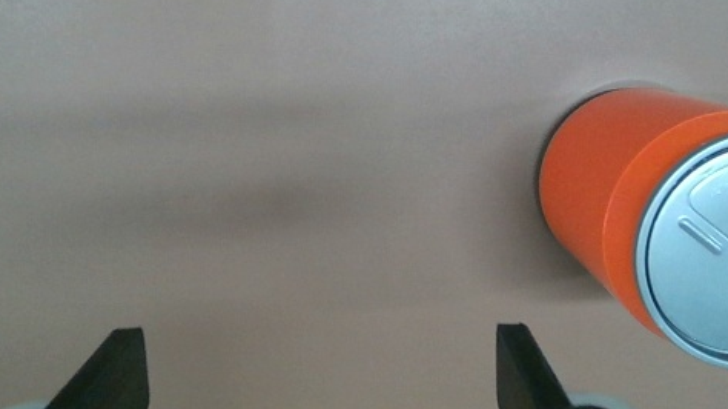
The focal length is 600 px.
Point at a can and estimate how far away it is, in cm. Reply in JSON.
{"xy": [704, 211], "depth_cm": 38.1}
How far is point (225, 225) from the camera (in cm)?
59.6
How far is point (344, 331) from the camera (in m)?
0.611
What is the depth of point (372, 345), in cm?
61.3
